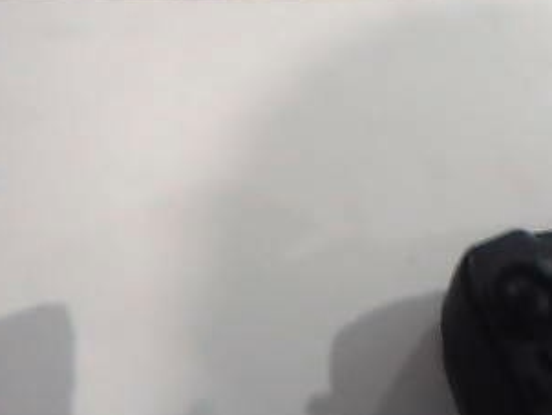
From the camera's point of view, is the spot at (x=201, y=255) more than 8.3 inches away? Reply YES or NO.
YES

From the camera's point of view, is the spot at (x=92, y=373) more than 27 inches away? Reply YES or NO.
NO

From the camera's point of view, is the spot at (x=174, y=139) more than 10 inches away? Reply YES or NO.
YES

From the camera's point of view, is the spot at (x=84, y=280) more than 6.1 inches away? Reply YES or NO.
YES

